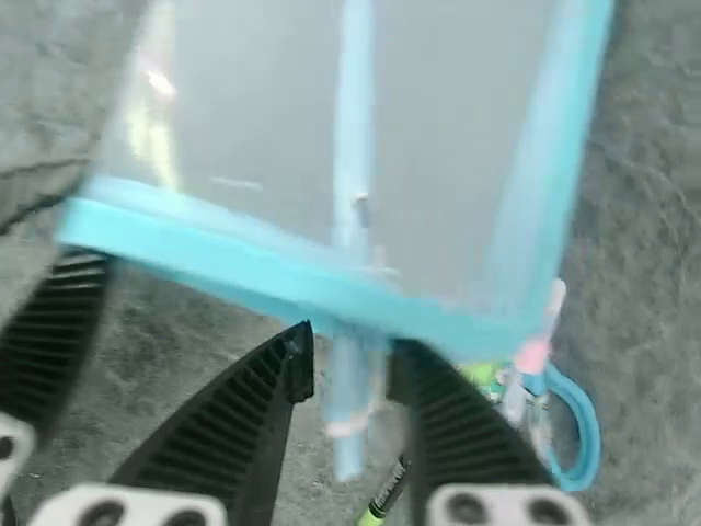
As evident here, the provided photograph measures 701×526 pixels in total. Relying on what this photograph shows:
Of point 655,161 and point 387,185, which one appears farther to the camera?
point 655,161

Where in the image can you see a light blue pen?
[347,426]

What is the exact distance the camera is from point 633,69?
200 mm

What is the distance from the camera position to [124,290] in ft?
0.725

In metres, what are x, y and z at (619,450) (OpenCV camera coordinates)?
(0.129, 0.093, 0.247)

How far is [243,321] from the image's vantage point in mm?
225

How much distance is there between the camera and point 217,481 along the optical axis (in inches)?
3.08

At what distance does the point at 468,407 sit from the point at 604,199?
0.508 ft

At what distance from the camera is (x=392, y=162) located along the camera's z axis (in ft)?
0.602

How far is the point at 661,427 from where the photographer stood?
24.4cm

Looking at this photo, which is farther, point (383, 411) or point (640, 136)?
point (383, 411)

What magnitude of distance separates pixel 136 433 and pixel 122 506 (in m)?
0.193

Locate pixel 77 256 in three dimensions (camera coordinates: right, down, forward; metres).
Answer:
(-0.075, -0.002, 0.131)

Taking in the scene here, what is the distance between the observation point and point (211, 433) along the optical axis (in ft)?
0.285

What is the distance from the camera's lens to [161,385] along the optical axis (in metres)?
0.234

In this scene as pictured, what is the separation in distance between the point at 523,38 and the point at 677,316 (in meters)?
0.146

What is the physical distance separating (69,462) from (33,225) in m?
0.120

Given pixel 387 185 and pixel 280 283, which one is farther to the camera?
pixel 387 185
